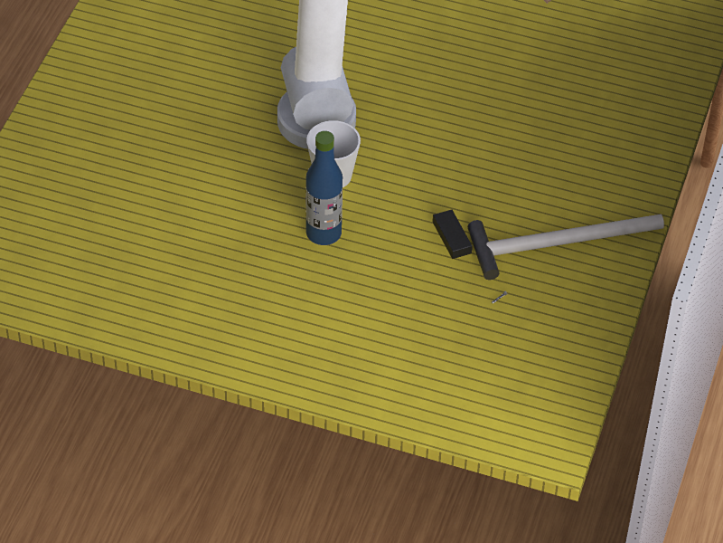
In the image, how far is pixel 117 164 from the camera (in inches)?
158.83

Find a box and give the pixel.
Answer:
(452, 233)

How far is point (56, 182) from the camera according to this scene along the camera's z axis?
4.005 m

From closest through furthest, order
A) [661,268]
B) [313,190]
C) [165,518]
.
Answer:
[313,190] → [165,518] → [661,268]

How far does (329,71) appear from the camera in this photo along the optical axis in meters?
3.961

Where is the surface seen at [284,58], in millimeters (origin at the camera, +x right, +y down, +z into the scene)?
(-133, -367, 4046)

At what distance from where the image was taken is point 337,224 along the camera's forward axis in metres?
3.901

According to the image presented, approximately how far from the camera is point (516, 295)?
3.865 meters

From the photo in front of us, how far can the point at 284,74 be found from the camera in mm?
4045

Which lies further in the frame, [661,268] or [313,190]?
[661,268]

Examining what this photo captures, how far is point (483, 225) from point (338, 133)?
29.8 centimetres

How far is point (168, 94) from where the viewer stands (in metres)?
4.143

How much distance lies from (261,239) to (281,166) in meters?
0.167

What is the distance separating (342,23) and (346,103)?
162 mm

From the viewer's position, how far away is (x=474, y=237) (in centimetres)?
391.6

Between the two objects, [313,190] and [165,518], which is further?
[165,518]

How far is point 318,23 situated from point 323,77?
0.124 meters

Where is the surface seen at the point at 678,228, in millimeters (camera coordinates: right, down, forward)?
(685, -93, 5075)
